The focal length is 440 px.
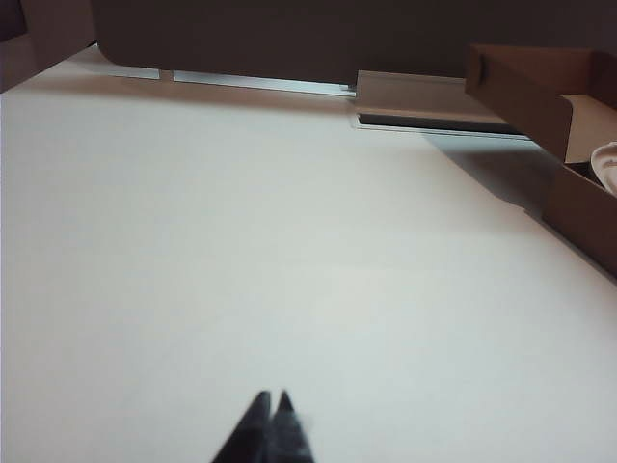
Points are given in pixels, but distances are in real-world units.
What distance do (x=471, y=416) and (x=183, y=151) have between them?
0.415m

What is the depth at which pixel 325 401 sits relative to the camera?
10.01 inches

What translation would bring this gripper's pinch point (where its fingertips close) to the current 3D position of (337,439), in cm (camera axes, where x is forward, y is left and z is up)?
(14.1, -2.1, -7.3)

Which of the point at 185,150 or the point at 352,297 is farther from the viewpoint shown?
the point at 185,150

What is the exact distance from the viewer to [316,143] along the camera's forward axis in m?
0.578

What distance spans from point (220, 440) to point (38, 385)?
11.1 cm

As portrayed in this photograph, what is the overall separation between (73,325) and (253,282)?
0.399 ft

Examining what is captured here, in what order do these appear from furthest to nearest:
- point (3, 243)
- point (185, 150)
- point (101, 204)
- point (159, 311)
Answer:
point (185, 150) → point (101, 204) → point (3, 243) → point (159, 311)

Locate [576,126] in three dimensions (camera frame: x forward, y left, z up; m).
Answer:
(0.520, -0.307, 0.125)

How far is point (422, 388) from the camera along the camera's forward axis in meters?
0.268

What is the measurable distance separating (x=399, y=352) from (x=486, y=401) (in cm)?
5.8

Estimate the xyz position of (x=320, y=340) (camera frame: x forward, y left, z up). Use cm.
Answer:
(29.2, -0.3, -7.2)

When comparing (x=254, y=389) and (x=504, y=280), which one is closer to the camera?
(x=254, y=389)

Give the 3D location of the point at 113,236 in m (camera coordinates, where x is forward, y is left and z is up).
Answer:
(0.370, 0.171, -0.003)

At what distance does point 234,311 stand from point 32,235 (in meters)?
0.191

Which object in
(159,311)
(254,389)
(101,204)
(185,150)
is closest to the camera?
(254,389)

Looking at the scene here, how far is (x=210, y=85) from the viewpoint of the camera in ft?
2.458

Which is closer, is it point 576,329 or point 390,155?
point 576,329

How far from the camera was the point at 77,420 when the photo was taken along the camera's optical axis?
233mm

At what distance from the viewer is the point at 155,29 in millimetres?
701

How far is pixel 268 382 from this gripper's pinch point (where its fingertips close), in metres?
0.176

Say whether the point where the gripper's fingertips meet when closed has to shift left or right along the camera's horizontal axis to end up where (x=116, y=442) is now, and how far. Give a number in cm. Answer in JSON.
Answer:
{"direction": "left", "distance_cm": 9.3}

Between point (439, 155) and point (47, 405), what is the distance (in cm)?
49.9

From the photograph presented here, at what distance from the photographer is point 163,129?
57.1cm

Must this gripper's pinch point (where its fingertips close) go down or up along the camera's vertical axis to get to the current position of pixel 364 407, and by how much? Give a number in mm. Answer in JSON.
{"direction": "down", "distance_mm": 63}

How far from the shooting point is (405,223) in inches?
16.85

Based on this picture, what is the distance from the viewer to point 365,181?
1.629 ft
